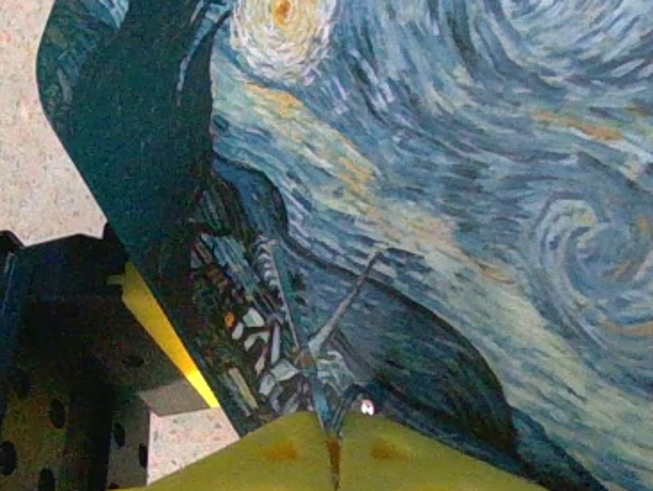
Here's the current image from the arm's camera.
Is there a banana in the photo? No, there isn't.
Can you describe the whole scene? A surface printed with a swirling blue and yellow night-sky painting, including a small village, fills most of the view. Yellow gripper fingers reach in from the bottom edge. On the left are a dark structure with holes in it, a bright yellow strip and a pale speckled surface.
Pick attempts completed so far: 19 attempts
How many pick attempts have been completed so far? 19 pick attempts have been completed so far.
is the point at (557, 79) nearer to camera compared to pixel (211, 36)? Yes.
